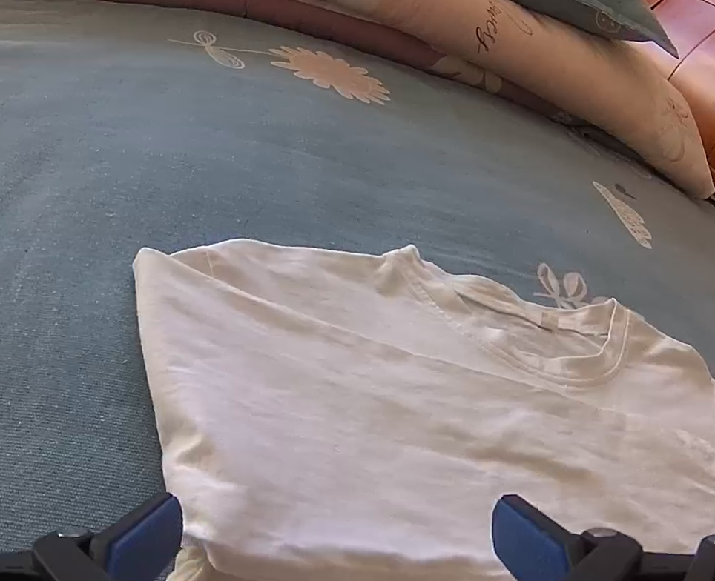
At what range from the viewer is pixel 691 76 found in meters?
1.15

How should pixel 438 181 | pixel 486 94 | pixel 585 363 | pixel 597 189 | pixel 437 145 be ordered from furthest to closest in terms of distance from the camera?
pixel 486 94, pixel 597 189, pixel 437 145, pixel 438 181, pixel 585 363

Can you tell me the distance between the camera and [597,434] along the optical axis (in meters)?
0.30

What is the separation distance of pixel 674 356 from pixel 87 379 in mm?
422

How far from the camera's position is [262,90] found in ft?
1.62

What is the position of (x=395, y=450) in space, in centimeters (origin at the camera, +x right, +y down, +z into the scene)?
(1.7, 7.1, 23.9)

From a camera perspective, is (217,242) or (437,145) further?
(437,145)

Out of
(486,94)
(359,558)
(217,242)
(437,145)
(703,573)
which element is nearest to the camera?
(703,573)

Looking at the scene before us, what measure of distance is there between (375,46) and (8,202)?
61.6 centimetres

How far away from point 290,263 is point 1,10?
1.818 feet

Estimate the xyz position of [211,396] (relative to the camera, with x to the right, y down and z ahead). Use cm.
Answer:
(-5.9, 4.2, 21.4)

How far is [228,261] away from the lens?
0.28m

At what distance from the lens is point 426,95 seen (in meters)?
0.69

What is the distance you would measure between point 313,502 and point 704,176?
105.0 centimetres

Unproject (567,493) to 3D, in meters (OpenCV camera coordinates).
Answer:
(0.110, 0.102, 0.259)

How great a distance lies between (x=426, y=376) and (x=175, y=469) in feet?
0.47

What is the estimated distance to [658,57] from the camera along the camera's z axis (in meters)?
1.26

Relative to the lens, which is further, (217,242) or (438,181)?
(438,181)

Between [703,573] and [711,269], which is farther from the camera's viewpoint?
[711,269]

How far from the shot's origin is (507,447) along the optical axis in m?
0.27

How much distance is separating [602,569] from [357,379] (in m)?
0.19

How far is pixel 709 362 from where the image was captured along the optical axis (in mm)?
445

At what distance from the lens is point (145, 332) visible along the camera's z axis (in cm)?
22.7
